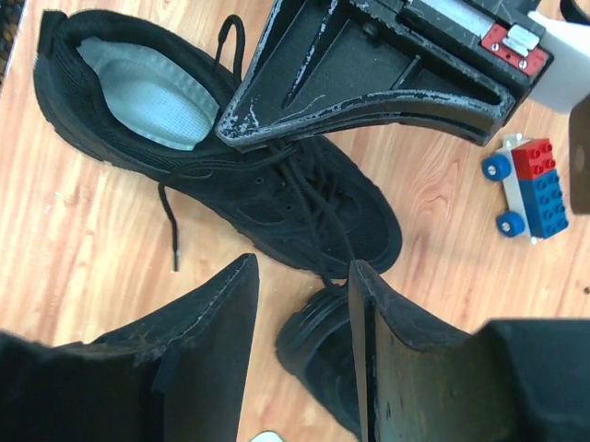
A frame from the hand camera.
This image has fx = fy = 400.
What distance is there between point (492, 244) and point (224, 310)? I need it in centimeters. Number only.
39.6

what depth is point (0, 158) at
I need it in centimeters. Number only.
27.7

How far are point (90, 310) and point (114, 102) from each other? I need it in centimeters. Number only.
16.4

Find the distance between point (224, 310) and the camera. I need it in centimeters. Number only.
10.1

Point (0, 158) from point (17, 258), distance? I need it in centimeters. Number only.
6.9

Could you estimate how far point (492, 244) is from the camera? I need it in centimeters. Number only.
42.0

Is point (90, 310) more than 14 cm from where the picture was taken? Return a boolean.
true

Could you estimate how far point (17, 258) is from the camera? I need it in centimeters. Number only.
28.8

